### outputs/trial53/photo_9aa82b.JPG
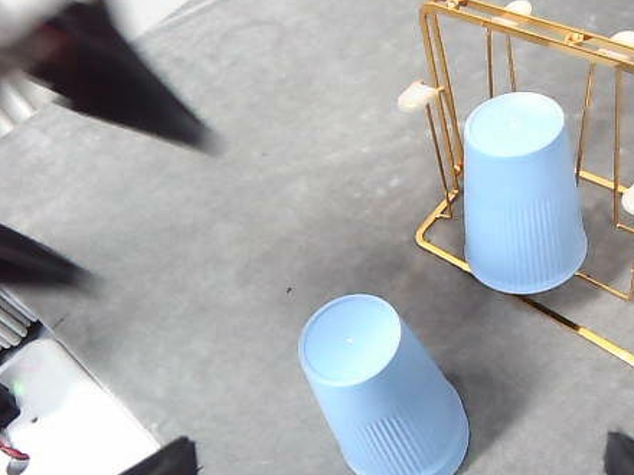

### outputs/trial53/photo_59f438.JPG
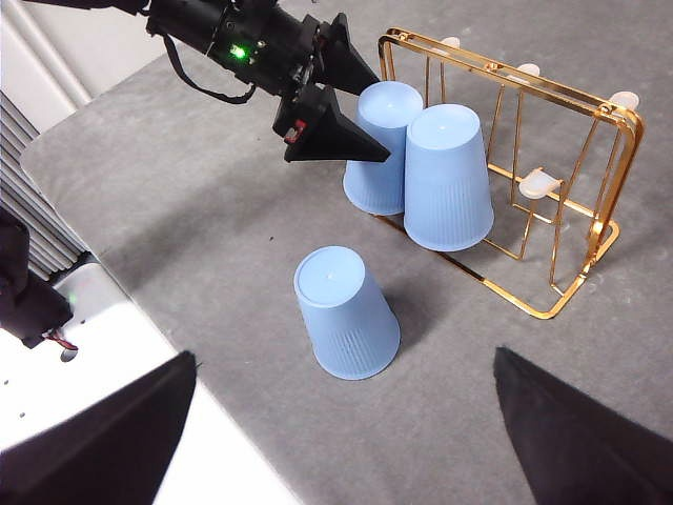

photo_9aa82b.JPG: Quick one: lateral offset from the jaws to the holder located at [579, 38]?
9.7 cm right.
